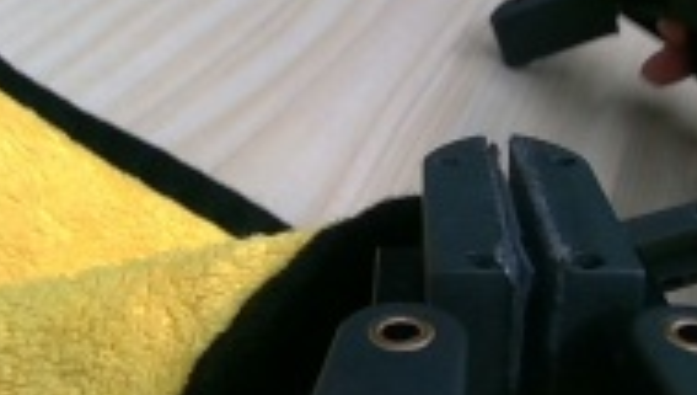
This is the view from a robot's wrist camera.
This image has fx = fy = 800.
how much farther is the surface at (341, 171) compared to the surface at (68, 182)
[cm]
3.8 cm more distance.
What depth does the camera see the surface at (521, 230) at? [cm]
9.3 cm.
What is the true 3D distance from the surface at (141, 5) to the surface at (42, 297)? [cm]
11.2 cm or so.
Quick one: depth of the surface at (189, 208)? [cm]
The surface at (189, 208) sits about 17.5 cm away.
